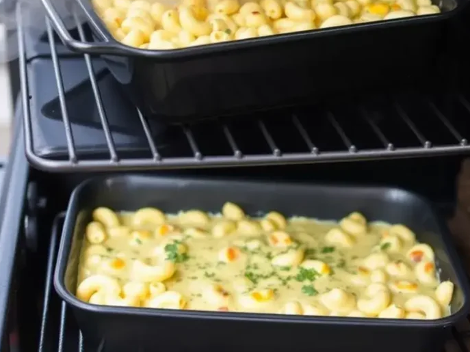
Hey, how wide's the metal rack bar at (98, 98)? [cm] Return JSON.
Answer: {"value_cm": 0.4}
